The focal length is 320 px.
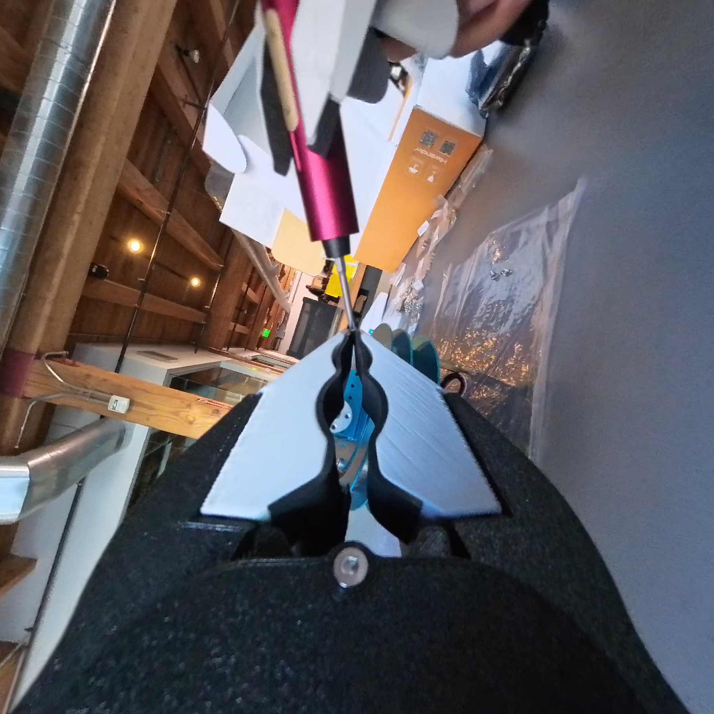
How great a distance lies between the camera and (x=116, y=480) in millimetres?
3835

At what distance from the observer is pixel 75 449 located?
2777mm

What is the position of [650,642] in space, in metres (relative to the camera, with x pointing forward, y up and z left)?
(0.090, -0.082, -0.084)

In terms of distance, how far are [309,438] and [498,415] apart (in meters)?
0.141

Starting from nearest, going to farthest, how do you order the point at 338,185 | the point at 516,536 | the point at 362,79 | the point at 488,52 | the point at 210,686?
the point at 210,686 → the point at 516,536 → the point at 338,185 → the point at 362,79 → the point at 488,52

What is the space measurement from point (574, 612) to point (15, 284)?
3.098 metres

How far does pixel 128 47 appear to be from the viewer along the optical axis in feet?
7.908

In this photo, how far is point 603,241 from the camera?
5.96 inches

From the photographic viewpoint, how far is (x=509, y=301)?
0.692 feet

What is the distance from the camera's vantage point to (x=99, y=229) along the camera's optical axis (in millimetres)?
2636

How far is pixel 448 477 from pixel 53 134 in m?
3.111

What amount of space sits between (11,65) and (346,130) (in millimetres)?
2903

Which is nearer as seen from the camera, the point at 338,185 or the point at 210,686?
the point at 210,686

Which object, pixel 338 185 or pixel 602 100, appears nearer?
pixel 338 185

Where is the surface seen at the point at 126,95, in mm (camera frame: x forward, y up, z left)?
(2484, 2015, 1783)

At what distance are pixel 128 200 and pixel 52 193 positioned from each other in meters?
2.079

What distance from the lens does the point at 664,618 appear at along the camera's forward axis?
0.088m

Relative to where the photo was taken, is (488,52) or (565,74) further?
(488,52)

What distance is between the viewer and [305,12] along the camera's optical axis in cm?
10.3

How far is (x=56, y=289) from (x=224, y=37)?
144.07 inches

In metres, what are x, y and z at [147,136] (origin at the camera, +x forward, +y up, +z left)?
(3.861, 2.640, 2.531)

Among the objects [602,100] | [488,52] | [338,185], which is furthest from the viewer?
[488,52]

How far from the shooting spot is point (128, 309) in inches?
180.47
